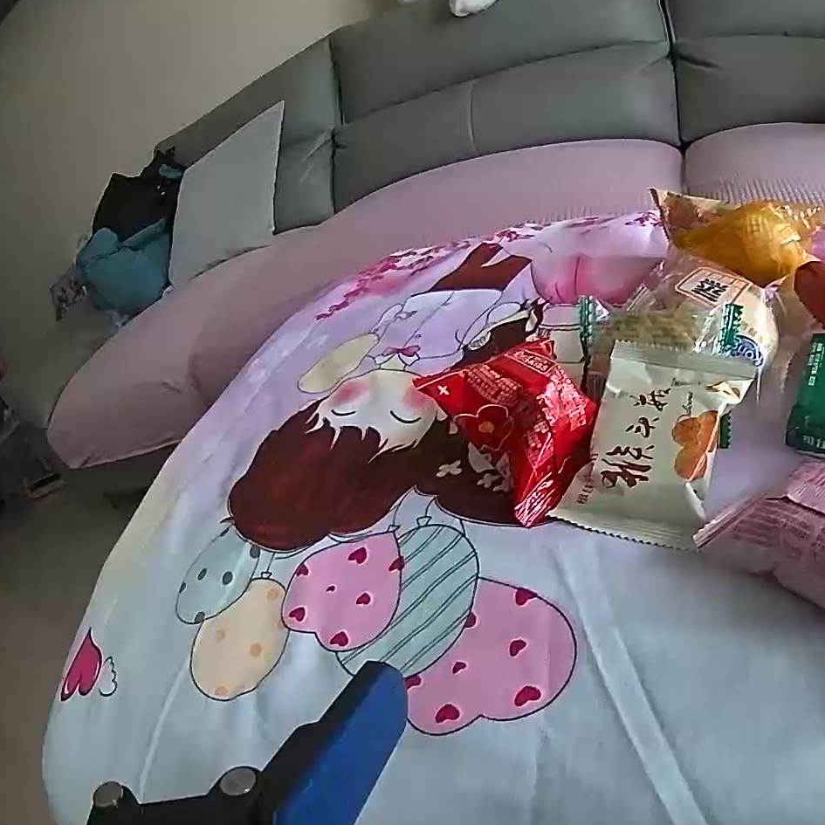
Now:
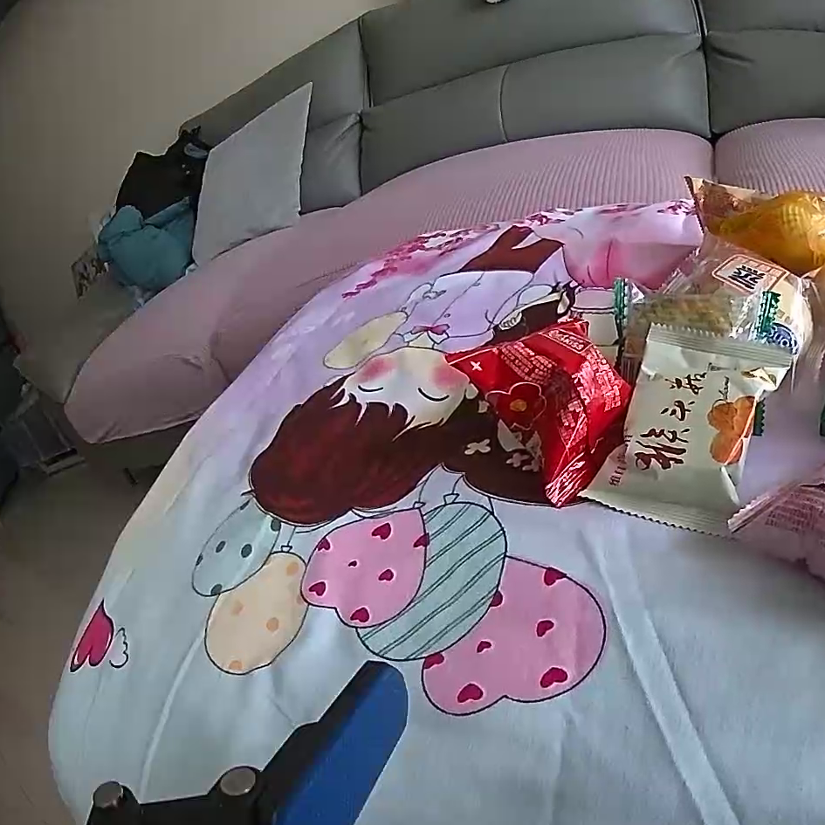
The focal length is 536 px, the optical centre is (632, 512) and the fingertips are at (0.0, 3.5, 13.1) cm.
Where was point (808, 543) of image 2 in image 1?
[774, 555]
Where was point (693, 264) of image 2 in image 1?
[657, 278]
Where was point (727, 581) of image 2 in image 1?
[696, 595]
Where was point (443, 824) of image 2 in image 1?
out of view
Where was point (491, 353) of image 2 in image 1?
[458, 376]
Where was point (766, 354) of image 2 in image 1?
[729, 368]
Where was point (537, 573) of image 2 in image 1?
[508, 593]
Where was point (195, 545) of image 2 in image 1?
[177, 572]
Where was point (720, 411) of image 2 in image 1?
[684, 427]
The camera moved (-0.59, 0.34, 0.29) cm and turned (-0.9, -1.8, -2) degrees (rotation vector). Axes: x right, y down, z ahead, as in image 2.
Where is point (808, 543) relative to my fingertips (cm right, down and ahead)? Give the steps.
Match in image 1: (774, 555)
Lens distortion: too large to triangulate
Estimated depth ≈ 17.4 cm
Right of the camera ≈ 6.0 cm
Down from the camera ≈ 1.0 cm
Offset = (right, down, depth) - fingertips = (6.0, 1.0, 17.4) - (0.0, 3.5, 13.1) = (6.0, -2.5, 4.3) cm
Between the fingers? no
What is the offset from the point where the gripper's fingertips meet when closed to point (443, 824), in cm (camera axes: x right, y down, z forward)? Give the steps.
Match in image 1: out of view, so can't triangulate
Estimated depth ≈ 14.0 cm
Right of the camera ≈ -5.9 cm
Down from the camera ≈ 9.8 cm
Offset = (right, down, depth) - fingertips = (-5.9, 9.8, 14.0) - (0.0, 3.5, 13.1) = (-5.9, 6.3, 0.9) cm
Between the fingers? no
